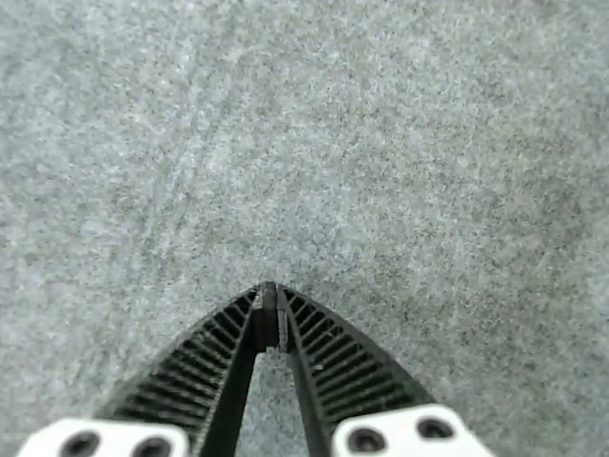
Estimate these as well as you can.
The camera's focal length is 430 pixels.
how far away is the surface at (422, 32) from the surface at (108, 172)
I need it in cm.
11.4 cm or so.
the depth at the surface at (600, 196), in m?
I'd estimate 0.136 m.
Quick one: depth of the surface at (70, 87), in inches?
Estimated at 5.8 in.
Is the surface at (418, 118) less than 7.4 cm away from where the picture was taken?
no
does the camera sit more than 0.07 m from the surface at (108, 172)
yes
